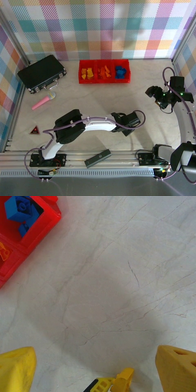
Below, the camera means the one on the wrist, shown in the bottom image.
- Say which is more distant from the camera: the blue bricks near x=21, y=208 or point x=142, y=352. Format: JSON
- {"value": "blue bricks near x=21, y=208"}
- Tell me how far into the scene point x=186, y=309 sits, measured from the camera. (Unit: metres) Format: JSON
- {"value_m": 0.221}
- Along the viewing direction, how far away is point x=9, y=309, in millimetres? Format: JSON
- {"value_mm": 467}
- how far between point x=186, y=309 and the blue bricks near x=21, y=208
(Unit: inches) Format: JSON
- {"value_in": 13.4}
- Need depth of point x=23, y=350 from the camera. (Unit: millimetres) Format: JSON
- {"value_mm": 82}
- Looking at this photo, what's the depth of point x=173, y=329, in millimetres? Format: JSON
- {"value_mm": 233}
